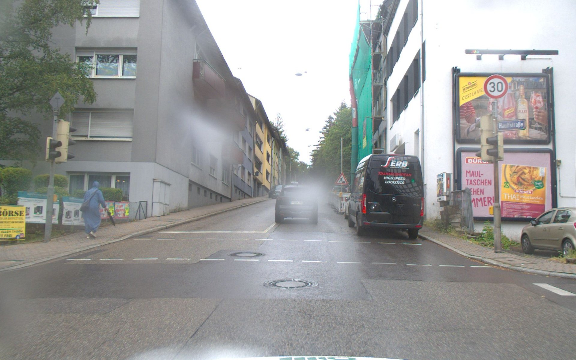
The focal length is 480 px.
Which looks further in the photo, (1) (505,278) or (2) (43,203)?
(2) (43,203)

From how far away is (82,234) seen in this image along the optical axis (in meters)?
14.7

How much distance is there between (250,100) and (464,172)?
41.8 meters

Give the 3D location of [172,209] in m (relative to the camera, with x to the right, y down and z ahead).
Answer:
(-6.09, 1.56, 24.48)

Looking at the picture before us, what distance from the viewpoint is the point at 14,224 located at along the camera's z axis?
1269 cm

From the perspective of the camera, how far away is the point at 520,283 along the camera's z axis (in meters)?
7.84

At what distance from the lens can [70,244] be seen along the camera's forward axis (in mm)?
12775

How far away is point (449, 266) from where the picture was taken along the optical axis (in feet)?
30.9

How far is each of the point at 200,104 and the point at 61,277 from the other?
79.1ft

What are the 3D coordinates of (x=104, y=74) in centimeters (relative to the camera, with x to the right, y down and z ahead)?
(-883, -460, 2278)

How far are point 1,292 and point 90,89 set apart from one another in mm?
14817

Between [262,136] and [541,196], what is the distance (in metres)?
49.7

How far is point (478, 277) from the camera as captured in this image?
8.28 m

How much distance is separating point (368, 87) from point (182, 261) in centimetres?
2662

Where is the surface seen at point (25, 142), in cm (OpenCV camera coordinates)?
(-1143, -141, 2073)

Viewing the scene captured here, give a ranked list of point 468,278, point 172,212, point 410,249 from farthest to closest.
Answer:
point 172,212, point 410,249, point 468,278

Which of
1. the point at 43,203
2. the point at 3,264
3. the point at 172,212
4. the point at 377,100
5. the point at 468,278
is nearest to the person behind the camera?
the point at 468,278

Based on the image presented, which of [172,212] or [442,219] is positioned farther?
[172,212]

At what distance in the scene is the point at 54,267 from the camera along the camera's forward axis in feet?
30.3

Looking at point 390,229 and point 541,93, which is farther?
point 541,93

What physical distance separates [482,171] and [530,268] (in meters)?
10.9

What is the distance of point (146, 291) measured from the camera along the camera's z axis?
7046mm

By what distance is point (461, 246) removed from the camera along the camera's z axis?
12715mm
